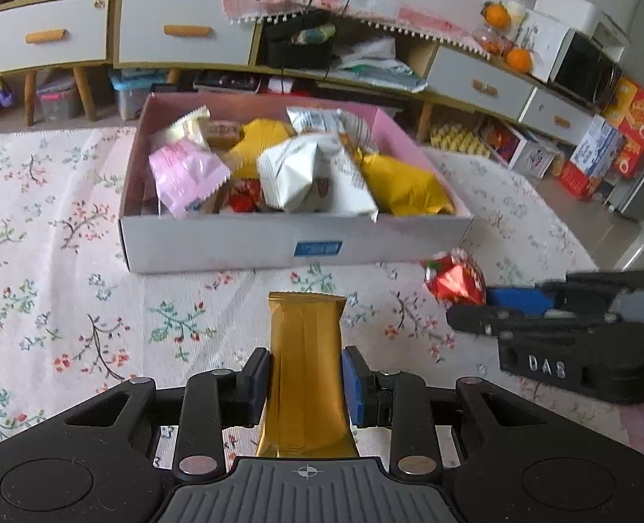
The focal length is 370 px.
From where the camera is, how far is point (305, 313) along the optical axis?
166mm

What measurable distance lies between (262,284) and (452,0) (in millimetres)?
1397

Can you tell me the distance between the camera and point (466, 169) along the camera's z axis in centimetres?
45.5

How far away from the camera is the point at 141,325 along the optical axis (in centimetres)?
19.5

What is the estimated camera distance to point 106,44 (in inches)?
28.31

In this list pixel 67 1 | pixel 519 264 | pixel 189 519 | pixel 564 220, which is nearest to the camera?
pixel 189 519

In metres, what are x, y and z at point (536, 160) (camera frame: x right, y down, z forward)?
(0.915, -0.430, 1.363)

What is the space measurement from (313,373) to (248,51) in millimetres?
961

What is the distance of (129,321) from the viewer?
0.194 m

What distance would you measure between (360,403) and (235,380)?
0.037m

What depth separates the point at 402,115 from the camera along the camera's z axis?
126.8 centimetres

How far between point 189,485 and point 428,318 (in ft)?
0.720

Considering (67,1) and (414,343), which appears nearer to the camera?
(414,343)

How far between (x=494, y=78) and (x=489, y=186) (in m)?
0.920

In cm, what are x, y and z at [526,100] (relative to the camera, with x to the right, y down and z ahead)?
(78.2, -61.4, 117.4)

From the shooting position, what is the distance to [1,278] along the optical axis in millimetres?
181

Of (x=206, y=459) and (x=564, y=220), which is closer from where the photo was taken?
(x=206, y=459)

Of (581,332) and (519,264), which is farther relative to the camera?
(519,264)

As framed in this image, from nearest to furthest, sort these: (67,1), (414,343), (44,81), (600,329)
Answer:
(600,329)
(414,343)
(67,1)
(44,81)

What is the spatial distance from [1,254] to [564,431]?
0.312 m

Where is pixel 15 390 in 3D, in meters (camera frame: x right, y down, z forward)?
(-0.164, 0.069, 0.141)

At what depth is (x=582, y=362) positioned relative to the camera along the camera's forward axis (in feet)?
0.380

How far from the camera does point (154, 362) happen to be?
18.2 cm
